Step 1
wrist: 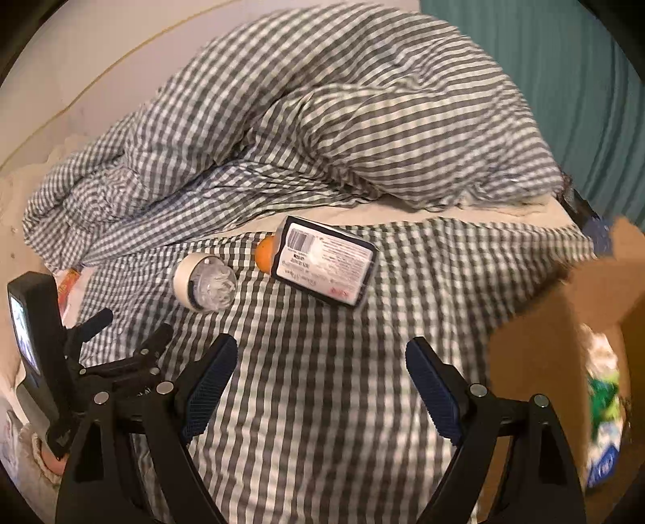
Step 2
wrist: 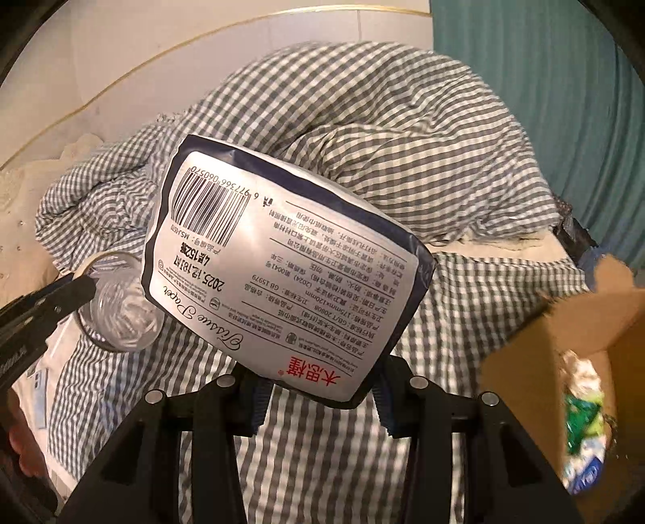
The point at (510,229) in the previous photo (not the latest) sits 0.30 meters from the camera.
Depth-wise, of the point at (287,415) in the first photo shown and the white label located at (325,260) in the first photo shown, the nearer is the point at (287,415) in the first photo shown.
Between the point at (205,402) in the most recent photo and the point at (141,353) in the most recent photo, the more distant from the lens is the point at (141,353) in the most recent photo.
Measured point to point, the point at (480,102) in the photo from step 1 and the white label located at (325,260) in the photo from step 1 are 0.33 meters apart.
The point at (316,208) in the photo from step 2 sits 0.07 meters from the camera.
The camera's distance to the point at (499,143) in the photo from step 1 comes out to 0.28 meters.
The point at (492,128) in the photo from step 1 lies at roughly 0.27 meters from the camera.
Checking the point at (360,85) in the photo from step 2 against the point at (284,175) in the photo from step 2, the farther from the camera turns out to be the point at (360,85) in the photo from step 2.
